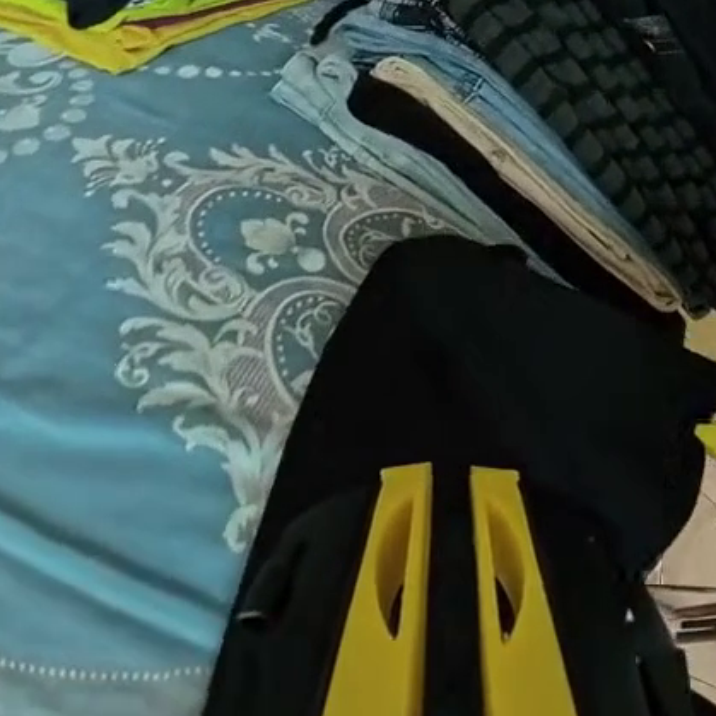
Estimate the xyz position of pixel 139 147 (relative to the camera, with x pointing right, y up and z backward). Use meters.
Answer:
(-0.197, 0.194, -0.405)

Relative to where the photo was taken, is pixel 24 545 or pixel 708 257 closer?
pixel 24 545

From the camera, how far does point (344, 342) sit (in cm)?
35.9

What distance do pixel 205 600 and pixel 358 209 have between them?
356 mm

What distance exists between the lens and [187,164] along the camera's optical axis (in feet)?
1.356

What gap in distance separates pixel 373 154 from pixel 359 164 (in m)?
0.017

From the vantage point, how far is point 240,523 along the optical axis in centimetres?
27.3

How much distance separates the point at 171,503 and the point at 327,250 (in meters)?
0.244

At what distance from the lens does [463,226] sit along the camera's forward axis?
1.664 feet

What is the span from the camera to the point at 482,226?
0.506 m

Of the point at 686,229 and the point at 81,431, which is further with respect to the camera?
the point at 686,229

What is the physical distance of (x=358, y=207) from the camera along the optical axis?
0.459 meters

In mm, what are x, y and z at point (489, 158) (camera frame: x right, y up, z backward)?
(122, 206, -463)

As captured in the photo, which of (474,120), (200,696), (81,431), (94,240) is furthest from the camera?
(474,120)

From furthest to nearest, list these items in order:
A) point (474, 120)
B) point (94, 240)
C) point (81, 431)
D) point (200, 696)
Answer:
point (474, 120) > point (94, 240) > point (81, 431) > point (200, 696)

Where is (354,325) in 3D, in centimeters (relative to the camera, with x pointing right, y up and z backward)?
(-0.3, 2.5, -36.8)

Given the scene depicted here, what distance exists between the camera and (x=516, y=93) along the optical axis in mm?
414

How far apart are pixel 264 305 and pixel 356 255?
0.329ft

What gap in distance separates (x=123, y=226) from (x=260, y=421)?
0.191m

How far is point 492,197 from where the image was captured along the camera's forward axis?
0.481m

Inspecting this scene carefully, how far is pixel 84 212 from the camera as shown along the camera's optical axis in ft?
1.142

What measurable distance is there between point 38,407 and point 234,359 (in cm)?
13.5

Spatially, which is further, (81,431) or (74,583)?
(81,431)
